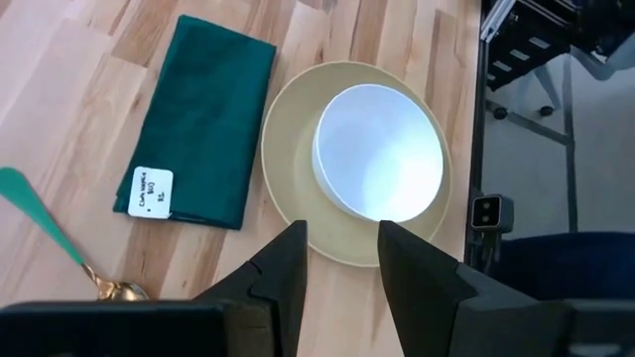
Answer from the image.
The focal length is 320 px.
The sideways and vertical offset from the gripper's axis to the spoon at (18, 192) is 28.3cm to the left and 5.2cm down.
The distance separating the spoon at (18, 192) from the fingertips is 33.3cm.
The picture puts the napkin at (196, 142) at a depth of 34.4cm.
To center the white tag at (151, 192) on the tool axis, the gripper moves 17.5cm to the left and 6.1cm down.
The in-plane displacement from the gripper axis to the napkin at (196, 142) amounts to 14.3cm to the left and 2.3cm down.
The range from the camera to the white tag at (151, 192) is 31.1cm.
